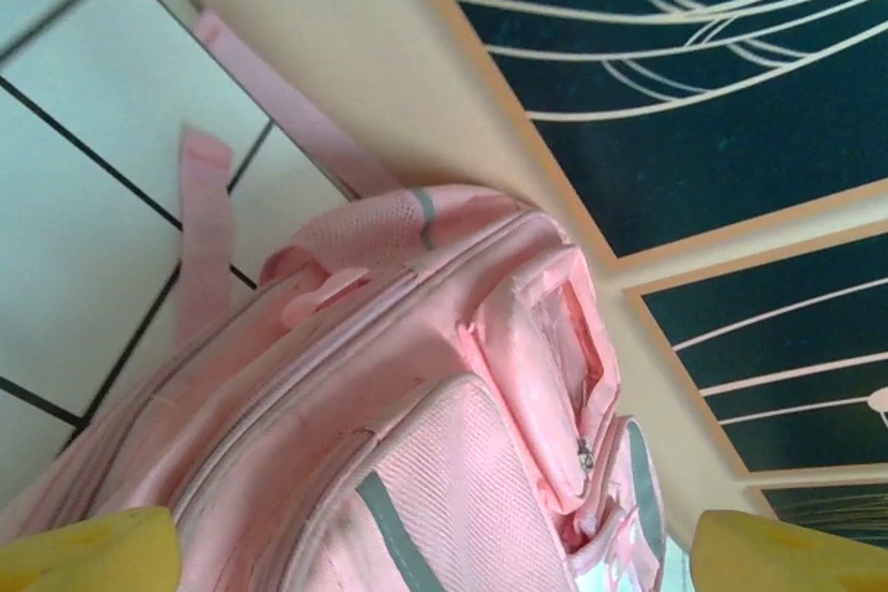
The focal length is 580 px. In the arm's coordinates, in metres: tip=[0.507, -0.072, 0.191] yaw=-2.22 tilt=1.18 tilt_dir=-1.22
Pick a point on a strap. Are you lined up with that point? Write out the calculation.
Strap: pixel (202, 207)
Spot straight below the gripper: (13, 560)
Gap right in the image ≈ 0.037 m
Gap up in the image ≈ 0.161 m
Image right, in the arm's axes = (cos(yaw), sin(yaw)) = (cos(-2.22), sin(-2.22)) = (-0.605, -0.797)
Image up, in the arm's axes = (-sin(yaw), cos(yaw)) = (0.797, -0.605)
Move = gap right × image right + gap up × image up = 0.037 × (-0.605, -0.797) + 0.161 × (0.797, -0.605) = (0.106, -0.127) m
Target = tip + move = (0.507, -0.072) + (0.106, -0.127) = (0.613, -0.199) m
Distance to move = √(0.106² + (-0.127)²) = 0.165 m
Lined up (within 0.02 m)? 0.165 ≥ 0.02, so no
